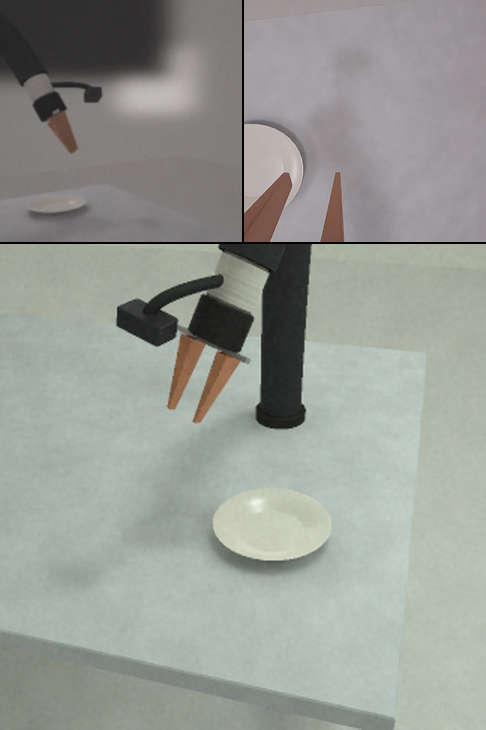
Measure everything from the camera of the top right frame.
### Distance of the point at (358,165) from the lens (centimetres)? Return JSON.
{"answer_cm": 29.3}

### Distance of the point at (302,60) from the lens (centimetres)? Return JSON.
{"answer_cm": 26.3}

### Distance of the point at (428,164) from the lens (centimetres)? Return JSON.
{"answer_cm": 33.9}

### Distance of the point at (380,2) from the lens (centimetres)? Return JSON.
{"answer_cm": 114.1}

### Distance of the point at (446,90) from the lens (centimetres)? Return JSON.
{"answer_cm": 35.3}

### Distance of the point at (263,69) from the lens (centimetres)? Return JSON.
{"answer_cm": 24.5}

